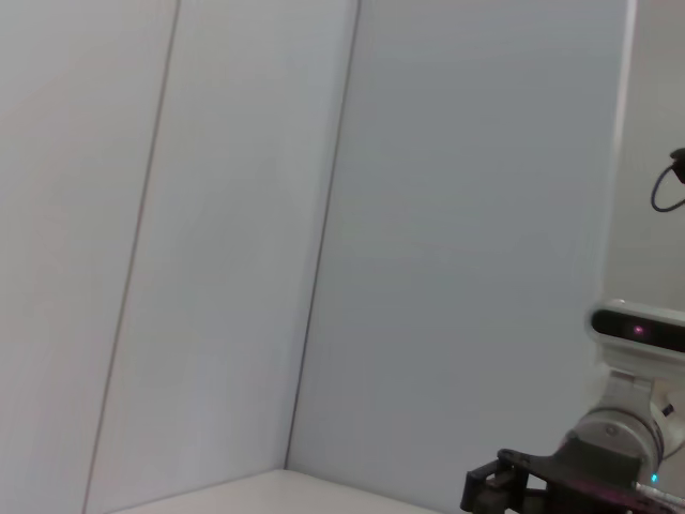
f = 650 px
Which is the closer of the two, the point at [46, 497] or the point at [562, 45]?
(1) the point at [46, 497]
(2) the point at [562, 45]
(1)
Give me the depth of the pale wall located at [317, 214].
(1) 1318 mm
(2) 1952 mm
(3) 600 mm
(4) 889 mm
(4)
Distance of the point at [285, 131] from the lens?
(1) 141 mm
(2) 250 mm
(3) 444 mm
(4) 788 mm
(4)
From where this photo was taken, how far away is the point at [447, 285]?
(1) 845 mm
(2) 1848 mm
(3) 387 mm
(1)
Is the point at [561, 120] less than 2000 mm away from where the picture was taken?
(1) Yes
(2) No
(1)
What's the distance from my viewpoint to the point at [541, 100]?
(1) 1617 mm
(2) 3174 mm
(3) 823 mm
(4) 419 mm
(3)
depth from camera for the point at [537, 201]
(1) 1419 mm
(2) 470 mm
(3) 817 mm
(3)
